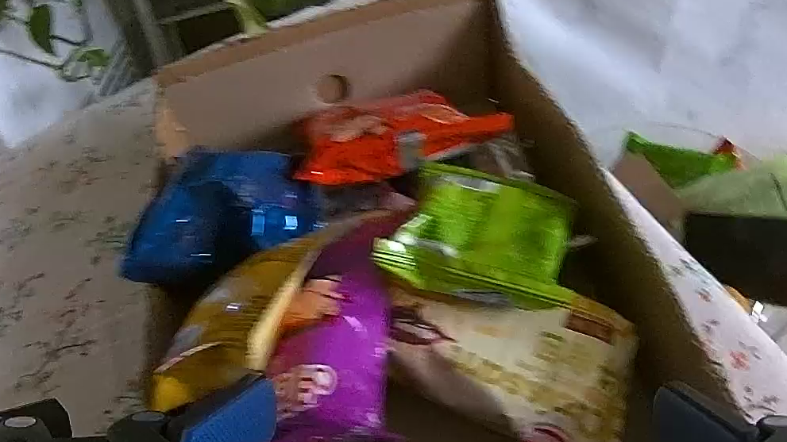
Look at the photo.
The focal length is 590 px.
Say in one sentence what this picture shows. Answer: An open cardboard box holding colourful snack-style packets sits on a floral-patterned cloth, with parts of a gripper at the bottom edge.
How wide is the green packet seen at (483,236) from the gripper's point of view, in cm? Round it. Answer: 6
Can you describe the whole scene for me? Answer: A slightly blurry view looks down into an open cardboard box of shiny packets in blue, red, green, purple, gold and cream. The box rests on a pale cloth with a floral pattern, and some green leaves show at the top left. More items, including something bright green, are off to the right, and gripper parts show along the bottom edge.
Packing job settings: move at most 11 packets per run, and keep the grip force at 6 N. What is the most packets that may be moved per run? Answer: 11 packets
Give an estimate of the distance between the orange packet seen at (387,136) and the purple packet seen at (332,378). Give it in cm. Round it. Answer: 12
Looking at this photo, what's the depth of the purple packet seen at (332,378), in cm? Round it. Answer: 17
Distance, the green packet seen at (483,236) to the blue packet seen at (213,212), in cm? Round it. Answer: 11
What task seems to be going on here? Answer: Picking or packing packets in a box
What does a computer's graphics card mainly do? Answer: Renders images for the display
